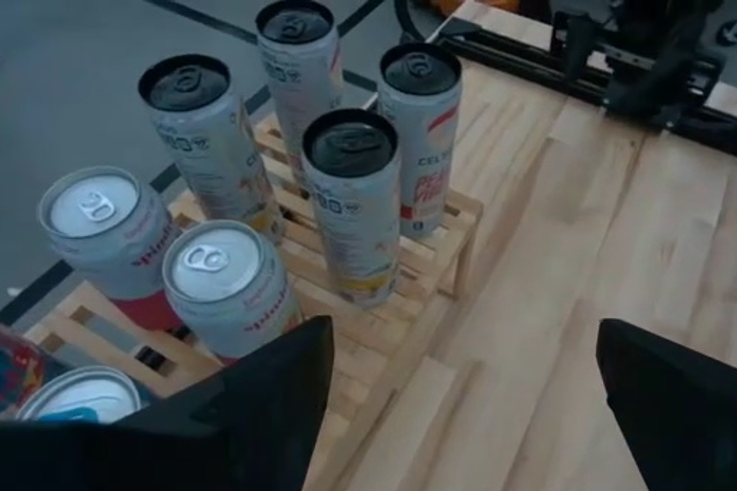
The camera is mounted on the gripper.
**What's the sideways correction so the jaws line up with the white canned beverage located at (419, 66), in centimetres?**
Left by 2.0 cm

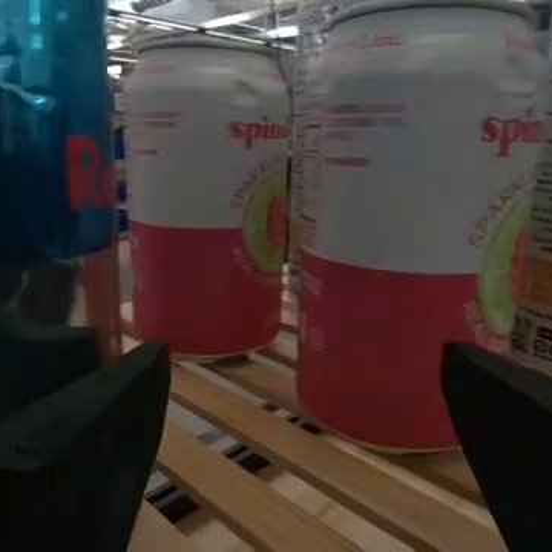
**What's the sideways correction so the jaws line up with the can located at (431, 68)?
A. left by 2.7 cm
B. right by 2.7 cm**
B

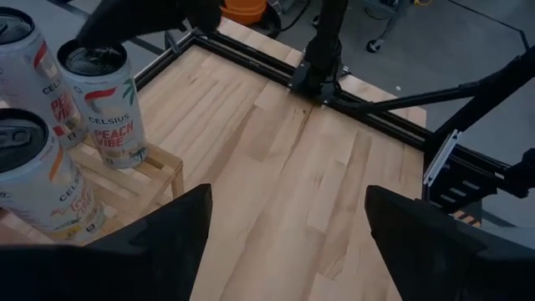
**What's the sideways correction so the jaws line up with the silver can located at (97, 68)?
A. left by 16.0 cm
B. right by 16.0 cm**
A

